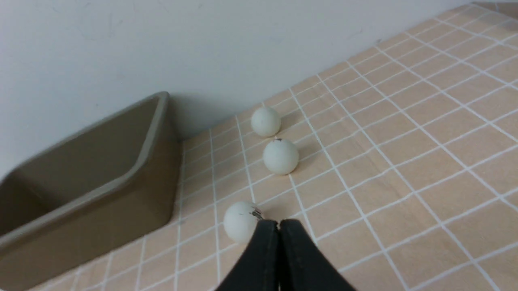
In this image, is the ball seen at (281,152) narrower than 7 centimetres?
Yes.
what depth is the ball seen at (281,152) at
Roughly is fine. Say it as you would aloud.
Thirty-nine centimetres.
